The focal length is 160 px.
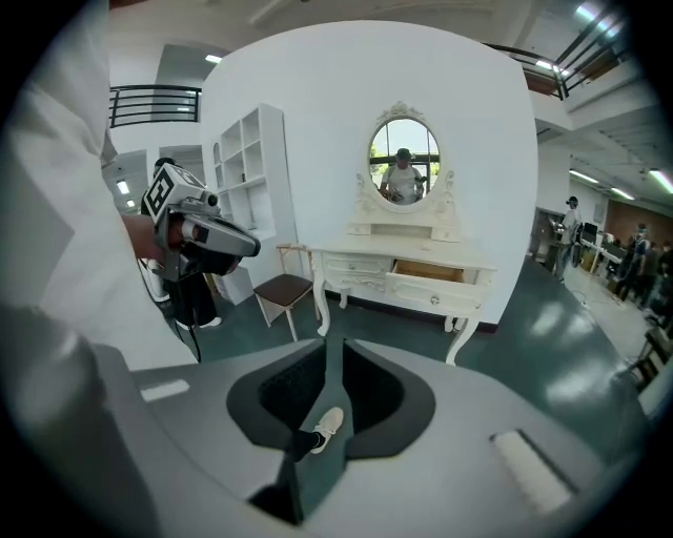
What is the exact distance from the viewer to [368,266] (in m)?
0.806

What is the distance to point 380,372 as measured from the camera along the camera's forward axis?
0.228 ft

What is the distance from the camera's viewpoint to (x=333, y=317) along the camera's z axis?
1.343 metres

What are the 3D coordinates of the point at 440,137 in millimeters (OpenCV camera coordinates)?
(606, -756, 676)

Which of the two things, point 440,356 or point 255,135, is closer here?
point 440,356

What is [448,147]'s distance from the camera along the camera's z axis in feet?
2.227

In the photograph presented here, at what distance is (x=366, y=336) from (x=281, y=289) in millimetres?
726

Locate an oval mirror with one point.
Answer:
(405, 159)

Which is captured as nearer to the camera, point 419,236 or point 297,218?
point 419,236

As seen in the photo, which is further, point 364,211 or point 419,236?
point 364,211

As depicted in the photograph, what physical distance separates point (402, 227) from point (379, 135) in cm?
64.6

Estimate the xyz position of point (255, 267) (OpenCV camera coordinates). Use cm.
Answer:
(-63.0, 1.1, 114.7)

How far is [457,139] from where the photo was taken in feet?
2.067

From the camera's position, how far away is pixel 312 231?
4.649 feet

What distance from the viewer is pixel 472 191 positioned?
70.9 cm

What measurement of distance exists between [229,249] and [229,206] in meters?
1.858

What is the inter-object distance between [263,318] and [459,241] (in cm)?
163.2

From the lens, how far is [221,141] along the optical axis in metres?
1.173
